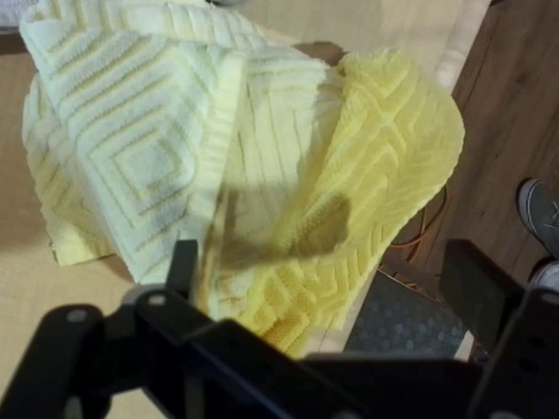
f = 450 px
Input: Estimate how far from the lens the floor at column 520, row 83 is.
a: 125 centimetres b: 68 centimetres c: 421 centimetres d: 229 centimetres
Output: a
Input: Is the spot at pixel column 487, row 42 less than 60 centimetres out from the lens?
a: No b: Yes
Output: a
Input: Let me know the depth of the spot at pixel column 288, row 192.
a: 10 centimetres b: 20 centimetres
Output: b
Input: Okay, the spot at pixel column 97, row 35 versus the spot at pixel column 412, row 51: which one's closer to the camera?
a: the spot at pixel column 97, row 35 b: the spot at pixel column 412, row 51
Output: a
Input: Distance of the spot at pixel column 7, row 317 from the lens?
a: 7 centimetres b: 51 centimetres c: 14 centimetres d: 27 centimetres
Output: d
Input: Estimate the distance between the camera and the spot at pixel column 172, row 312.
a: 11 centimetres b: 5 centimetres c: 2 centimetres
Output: a
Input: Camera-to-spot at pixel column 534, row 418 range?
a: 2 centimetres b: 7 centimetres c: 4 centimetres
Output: b
